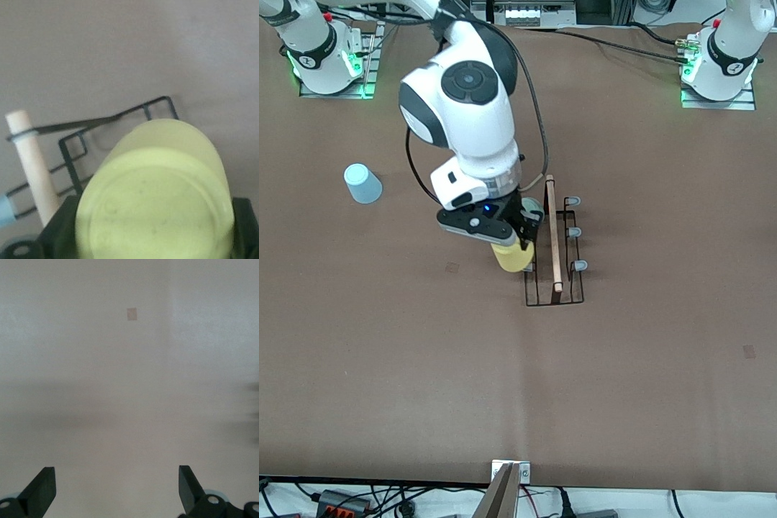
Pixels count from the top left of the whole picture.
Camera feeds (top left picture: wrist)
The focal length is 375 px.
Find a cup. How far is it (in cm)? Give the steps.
Location: (155, 223)
Edges: (76, 214), (233, 214)
Span in pixels = 233 - 76 = 157 px
Real span ≈ 5.6 cm
Depth = focal length × real span / span in pixels = 375 × 5.6 / 157 = 13.4 cm
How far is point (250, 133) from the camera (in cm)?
38.0
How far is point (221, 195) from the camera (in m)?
0.132
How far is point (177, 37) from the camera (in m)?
0.396
